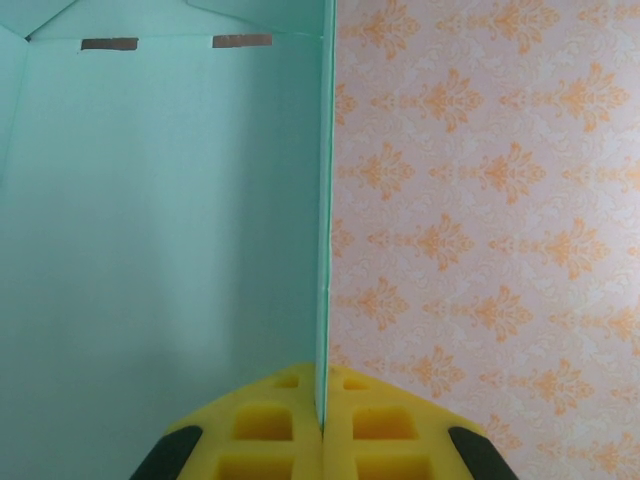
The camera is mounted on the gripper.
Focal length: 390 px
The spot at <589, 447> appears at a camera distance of 40.0cm.
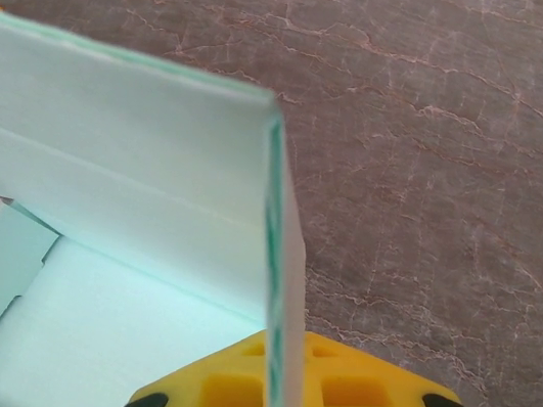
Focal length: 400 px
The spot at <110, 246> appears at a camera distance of 19.7cm.
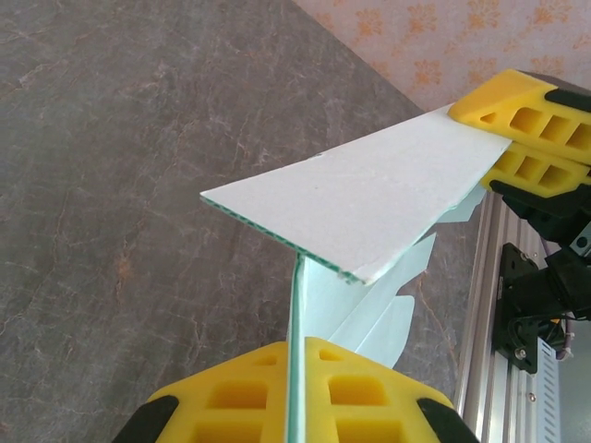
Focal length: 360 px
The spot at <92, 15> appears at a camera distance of 41.8cm.
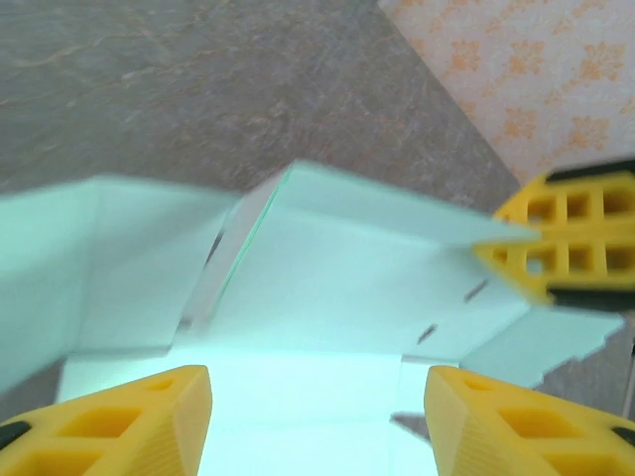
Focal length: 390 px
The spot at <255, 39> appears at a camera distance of 42.4cm.
